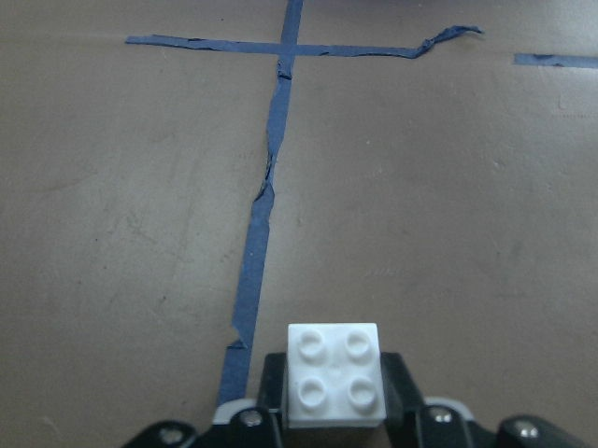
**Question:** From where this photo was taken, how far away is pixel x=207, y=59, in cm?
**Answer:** Approximately 26 cm

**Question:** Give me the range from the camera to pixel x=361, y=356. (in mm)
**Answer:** Approximately 145 mm

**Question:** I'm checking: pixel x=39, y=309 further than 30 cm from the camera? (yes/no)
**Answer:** No

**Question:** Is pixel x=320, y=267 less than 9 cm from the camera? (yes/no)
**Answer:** No

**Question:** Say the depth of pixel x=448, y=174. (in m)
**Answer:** Approximately 0.21 m

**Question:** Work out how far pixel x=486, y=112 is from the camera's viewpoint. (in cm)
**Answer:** Approximately 23 cm

